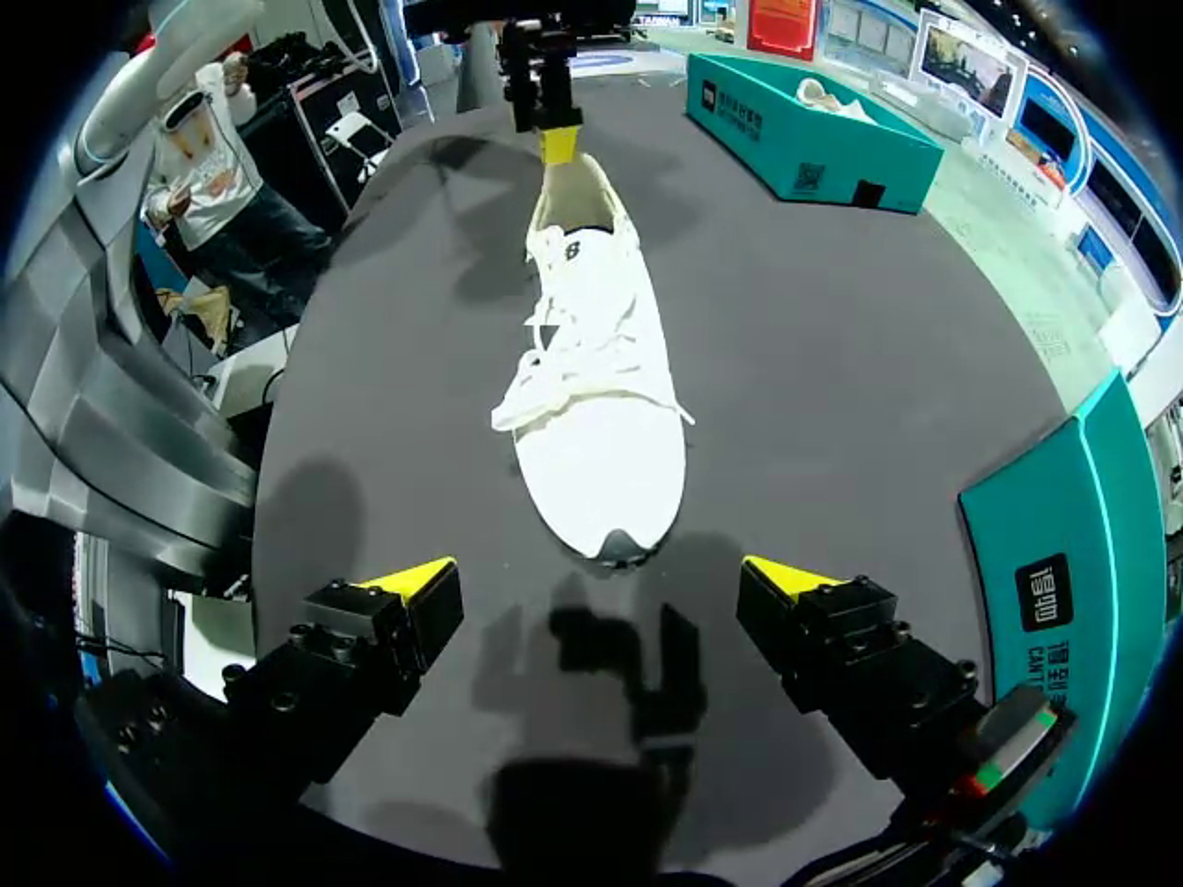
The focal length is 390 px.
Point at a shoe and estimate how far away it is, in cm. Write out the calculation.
Location: (588, 411)
Endpoints: (509, 386), (664, 341)
Span in the image = √((664 − 509)² + (386 − 341)²) = 161 px
True span ≈ 8.9 cm
Distance from the camera = focal length × true span ÷ span in the image = 390 × 8.9 ÷ 161 = 21.6 cm
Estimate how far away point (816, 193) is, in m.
0.39
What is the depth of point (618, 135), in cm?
51.7
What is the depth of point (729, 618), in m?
0.21
